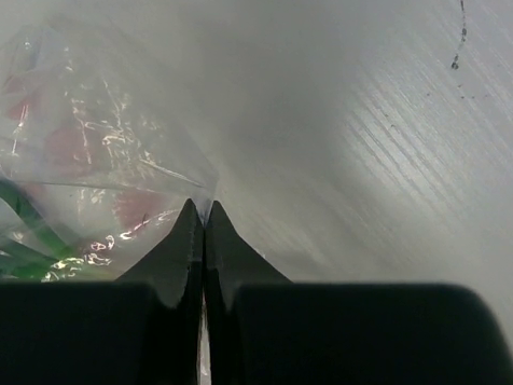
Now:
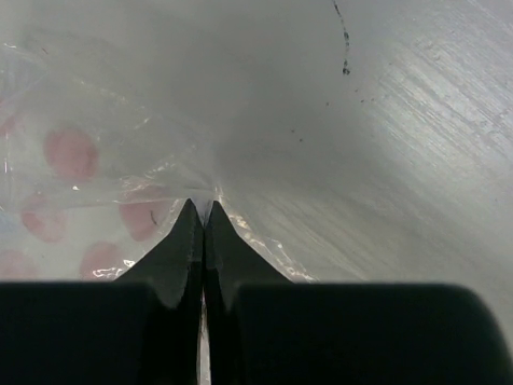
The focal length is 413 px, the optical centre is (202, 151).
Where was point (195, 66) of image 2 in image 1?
[309, 35]
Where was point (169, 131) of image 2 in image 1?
[264, 96]
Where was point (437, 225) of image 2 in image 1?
[506, 226]
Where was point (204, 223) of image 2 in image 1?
on the gripper
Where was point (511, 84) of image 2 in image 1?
out of view
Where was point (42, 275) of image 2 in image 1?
[73, 234]
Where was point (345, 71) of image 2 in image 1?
[453, 66]
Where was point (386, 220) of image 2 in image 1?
[459, 215]
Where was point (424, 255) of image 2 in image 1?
[487, 253]
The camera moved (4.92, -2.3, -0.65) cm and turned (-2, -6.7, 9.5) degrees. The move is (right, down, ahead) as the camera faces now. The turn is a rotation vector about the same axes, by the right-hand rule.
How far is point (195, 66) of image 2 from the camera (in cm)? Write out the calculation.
Same point in image 1: (309, 35)
Lens distortion: small
With the camera's turn undone = (309, 35) rotated by (2, 6.7, -9.5) degrees = (341, -6)
Shift in x = 341 − 195 = 146 px
Pixels from centre = 341 − 202 = 139 px
Depth = (focal length × move right − pixels from centre × move ahead) / shift = (413 × 4.92 − 139 × (-0.65)) / 146 = (2031.96 − (-90.35)) / 146 = 2122.31 / 146 = 14.5 cm
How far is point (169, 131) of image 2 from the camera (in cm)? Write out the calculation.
Same point in image 1: (264, 96)
Lens distortion: small
With the camera's turn undone = (264, 96) rotated by (2, 6.7, -9.5) degrees = (303, 66)
Shift in x = 303 − 169 = 134 px
Pixels from centre = 303 − 202 = 101 px
Depth = (focal length × move right − pixels from centre × move ahead) / shift = (413 × 4.92 − 101 × (-0.65)) / 134 = (2031.96 − (-65.65)) / 134 = 2097.61 / 134 = 15.7 cm
